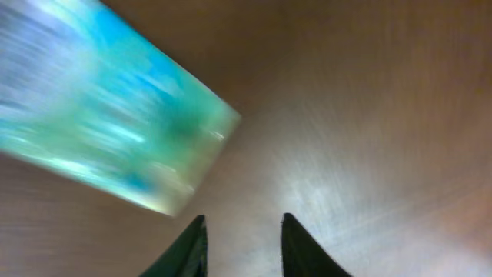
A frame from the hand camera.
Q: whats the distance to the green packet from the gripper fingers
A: ~0.07 meters
